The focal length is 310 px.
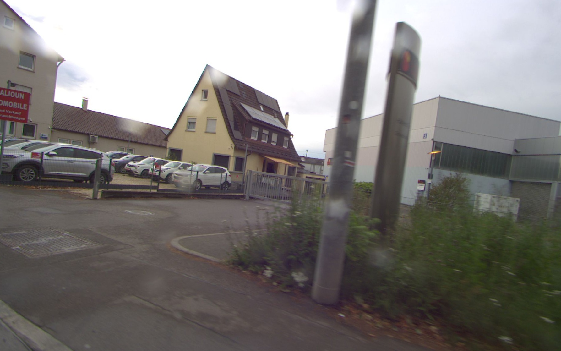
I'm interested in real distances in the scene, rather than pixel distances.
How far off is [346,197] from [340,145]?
58 centimetres

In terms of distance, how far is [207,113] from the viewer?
2852cm

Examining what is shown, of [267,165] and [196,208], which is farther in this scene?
[267,165]

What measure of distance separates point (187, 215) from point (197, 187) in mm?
10232

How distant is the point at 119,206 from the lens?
29.8 feet

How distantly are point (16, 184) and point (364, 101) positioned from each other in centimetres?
1229

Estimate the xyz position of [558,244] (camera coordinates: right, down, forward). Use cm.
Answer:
(380, 91, 424)

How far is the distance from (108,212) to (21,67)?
28793 millimetres

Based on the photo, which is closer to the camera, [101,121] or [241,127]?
[241,127]

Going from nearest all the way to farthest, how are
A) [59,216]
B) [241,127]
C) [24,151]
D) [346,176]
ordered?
[346,176]
[59,216]
[24,151]
[241,127]

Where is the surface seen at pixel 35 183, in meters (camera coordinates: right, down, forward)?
(-8.79, 0.27, 11.09)

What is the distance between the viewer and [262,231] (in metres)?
8.36

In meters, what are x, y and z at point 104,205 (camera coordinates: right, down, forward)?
(-5.06, 0.85, 8.88)

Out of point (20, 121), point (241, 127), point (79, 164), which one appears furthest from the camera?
point (241, 127)

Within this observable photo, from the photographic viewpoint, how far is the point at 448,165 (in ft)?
117

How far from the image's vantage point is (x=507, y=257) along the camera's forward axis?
12.8 feet

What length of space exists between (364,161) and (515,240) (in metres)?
48.6

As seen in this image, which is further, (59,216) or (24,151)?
(24,151)

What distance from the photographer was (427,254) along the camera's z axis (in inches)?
171

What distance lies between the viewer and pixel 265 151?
30.5m

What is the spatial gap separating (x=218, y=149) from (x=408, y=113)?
2367cm

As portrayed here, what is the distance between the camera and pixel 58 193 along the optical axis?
10975mm

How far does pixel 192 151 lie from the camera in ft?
96.0
